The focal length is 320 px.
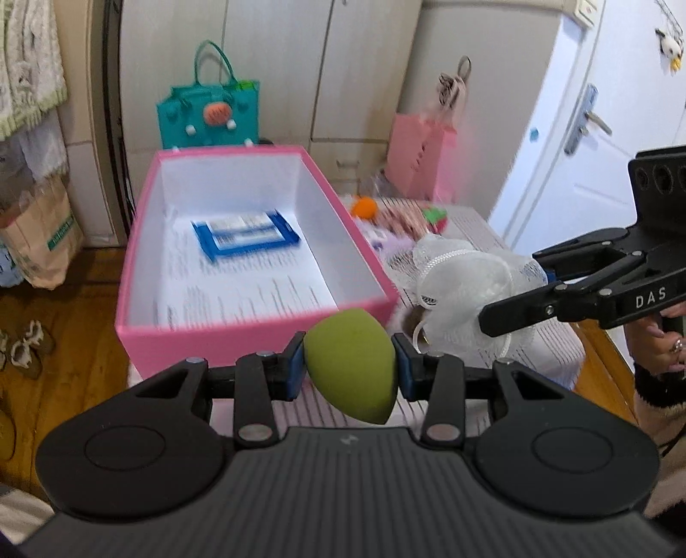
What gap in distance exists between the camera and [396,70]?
107.1 centimetres

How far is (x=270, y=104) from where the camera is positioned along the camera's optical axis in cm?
100.1

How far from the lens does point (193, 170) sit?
37.9 centimetres

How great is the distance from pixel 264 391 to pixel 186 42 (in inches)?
43.12

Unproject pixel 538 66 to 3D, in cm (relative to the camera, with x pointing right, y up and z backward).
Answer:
(46.4, 48.4, -55.9)

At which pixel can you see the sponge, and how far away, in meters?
(350, 365), 0.123 meters

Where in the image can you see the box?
(257, 339)

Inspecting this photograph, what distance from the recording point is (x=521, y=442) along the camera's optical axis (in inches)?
2.01

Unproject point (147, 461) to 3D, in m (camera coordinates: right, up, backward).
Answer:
(-0.037, -0.036, -0.043)

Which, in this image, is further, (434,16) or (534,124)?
(434,16)

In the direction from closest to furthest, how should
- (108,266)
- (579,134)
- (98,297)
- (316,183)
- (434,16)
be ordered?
(316,183) < (579,134) < (434,16) < (98,297) < (108,266)

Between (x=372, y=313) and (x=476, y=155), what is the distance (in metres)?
0.781

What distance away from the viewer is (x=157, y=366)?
0.189m

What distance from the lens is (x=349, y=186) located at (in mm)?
1380

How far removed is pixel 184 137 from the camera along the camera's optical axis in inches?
30.99

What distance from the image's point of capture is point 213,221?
1.413 ft

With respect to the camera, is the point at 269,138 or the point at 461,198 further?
the point at 269,138

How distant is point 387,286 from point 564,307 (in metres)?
0.142

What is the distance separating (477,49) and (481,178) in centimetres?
41.6
